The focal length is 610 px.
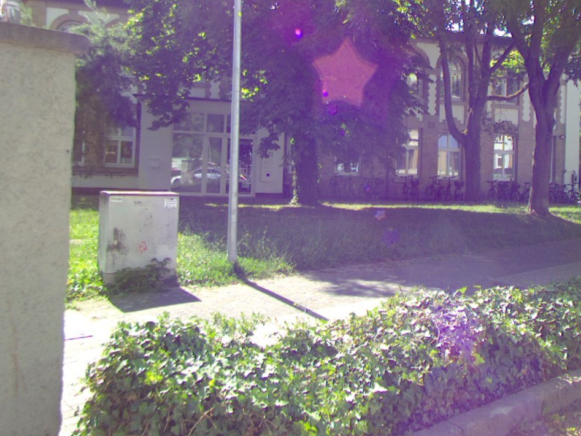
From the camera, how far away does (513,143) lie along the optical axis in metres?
29.1

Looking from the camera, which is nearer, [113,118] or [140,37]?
[140,37]

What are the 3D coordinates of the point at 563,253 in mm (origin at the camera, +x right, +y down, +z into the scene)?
(4383, 567, 9494)

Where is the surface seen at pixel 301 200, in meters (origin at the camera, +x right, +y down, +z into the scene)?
(0.38, -0.54, 19.45)

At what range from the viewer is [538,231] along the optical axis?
1250 centimetres

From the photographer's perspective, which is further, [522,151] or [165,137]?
[522,151]

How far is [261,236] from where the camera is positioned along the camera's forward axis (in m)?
10.4

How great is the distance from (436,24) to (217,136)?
57.6 feet

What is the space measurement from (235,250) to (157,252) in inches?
62.6

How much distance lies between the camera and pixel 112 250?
675 cm

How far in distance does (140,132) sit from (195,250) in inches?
645

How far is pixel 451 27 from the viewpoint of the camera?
7.48m

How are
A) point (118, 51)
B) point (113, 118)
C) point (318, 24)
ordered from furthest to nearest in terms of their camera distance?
1. point (113, 118)
2. point (118, 51)
3. point (318, 24)

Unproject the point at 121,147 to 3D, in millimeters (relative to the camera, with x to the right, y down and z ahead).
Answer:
(-6980, -2887, 26097)

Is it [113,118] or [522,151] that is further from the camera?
[522,151]

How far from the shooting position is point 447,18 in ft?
24.5

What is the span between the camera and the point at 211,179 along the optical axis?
1039 inches

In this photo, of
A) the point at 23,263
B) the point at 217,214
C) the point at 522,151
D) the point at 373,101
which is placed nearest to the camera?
the point at 23,263

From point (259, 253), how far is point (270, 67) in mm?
5832

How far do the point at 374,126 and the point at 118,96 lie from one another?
1040cm

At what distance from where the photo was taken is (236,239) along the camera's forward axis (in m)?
9.31

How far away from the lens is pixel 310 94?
43.1 feet

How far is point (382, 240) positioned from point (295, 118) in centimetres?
496
